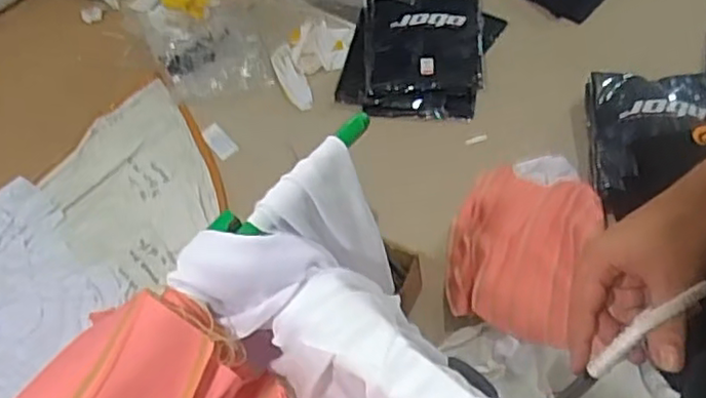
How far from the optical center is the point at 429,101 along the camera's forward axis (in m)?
1.72

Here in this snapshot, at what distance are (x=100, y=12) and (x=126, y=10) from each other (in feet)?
0.24

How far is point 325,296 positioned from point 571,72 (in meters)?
1.36

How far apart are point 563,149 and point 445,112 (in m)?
0.33

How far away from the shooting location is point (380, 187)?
168.2 centimetres

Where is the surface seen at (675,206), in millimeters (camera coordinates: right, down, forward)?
(218, 5, 471)

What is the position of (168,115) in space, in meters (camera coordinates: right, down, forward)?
(-0.474, -0.215, 1.789)

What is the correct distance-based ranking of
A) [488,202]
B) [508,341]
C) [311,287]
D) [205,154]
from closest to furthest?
1. [311,287]
2. [508,341]
3. [488,202]
4. [205,154]

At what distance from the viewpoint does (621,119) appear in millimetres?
1548

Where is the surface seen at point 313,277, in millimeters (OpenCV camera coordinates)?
(-36, 71, 626)

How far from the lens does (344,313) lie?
611 mm

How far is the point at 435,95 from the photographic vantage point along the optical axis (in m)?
1.71

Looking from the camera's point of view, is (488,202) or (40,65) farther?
(40,65)

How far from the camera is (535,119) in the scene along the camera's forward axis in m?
1.77

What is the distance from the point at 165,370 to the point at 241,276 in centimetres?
9.9

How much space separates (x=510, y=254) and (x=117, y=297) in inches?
33.65

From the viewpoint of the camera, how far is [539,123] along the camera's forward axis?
1768 millimetres

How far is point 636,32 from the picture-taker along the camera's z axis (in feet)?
6.00

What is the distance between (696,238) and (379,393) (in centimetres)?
27.1

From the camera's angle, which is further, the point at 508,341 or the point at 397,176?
the point at 397,176

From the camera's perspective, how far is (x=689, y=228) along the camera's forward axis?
0.46 metres

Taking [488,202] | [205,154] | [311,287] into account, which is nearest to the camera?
[311,287]
